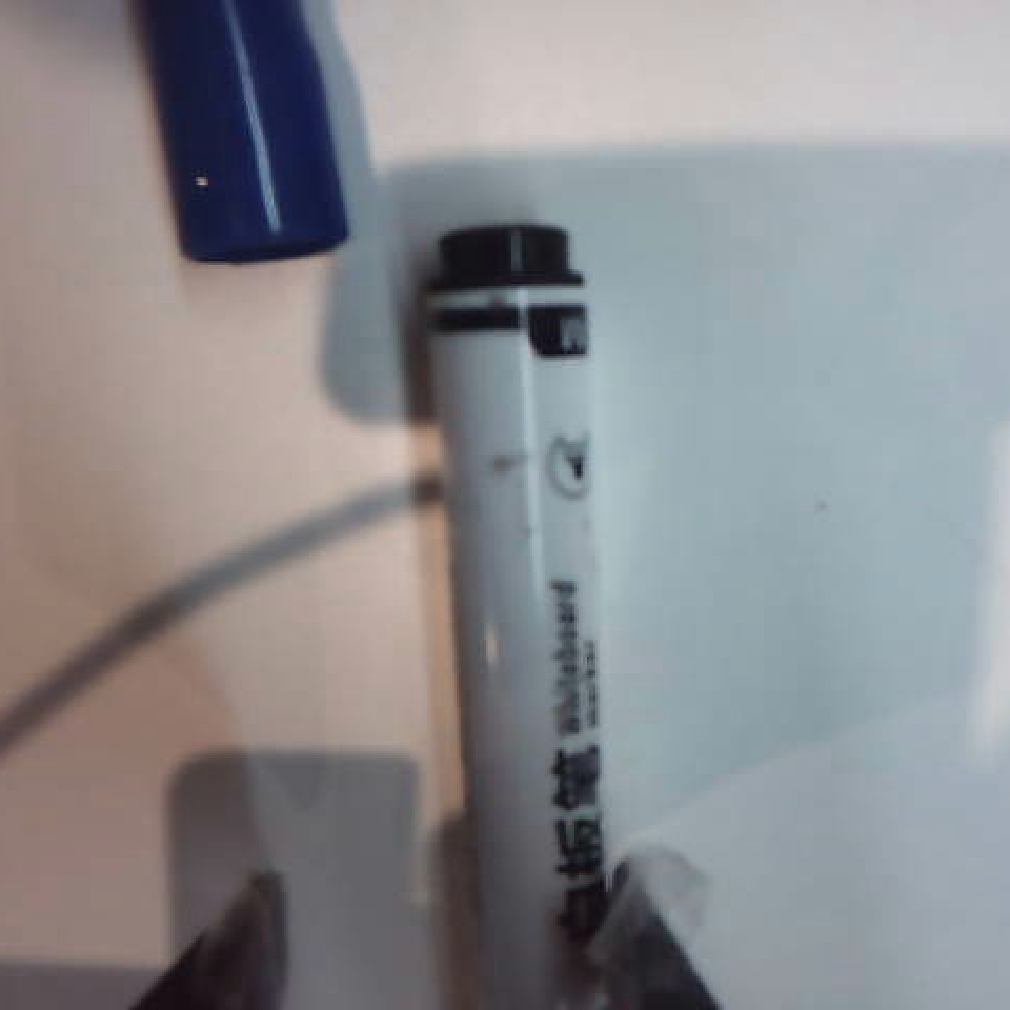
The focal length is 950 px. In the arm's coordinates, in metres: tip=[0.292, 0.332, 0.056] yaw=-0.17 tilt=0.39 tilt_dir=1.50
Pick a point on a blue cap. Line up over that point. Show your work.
Blue cap: at (245, 127)
Spot straight below the gripper: (459, 844)
Error right in the image ≈ -0.019 m
Error up in the image ≈ 0.072 m
Image right, in the arm's axes = (cos(yaw), sin(yaw)) = (cos(-0.17), sin(-0.17)) = (0.986, -0.169)
Image up, in the arm's axes = (-sin(yaw), cos(yaw)) = (0.169, 0.986)
Move = error right × image right + error up × image up = -0.019 × (0.986, -0.169) + 0.072 × (0.169, 0.986) = (-0.007, 0.074) m
New position = tip + move = (0.292, 0.332) + (-0.007, 0.074) = (0.285, 0.406) m
Distance to move = √((-0.007)² + 0.074²) = 0.074 m
Lined up already (within 0.02 m)? 0.074 ≥ 0.02, so no
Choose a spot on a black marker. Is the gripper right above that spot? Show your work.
Black marker: at (518, 529)
Spot straight below the gripper: (459, 844)
Error right in the image ≈ 0.006 m
Error up in the image ≈ 0.035 m
Image right, in the arm's axes = (cos(yaw), sin(yaw)) = (cos(-0.17), sin(-0.17)) = (0.986, -0.169)
Image up, in the arm's axes = (-sin(yaw), cos(yaw)) = (0.169, 0.986)
Move = error right × image right + error up × image up = 0.006 × (0.986, -0.169) + 0.035 × (0.169, 0.986) = (0.012, 0.033) m
New position = tip + move = (0.292, 0.332) + (0.012, 0.033) = (0.304, 0.365) m
Distance to move = √(0.012² + 0.033²) = 0.035 m
Lined up (within 0.02 m)? 0.035 ≥ 0.02, so no
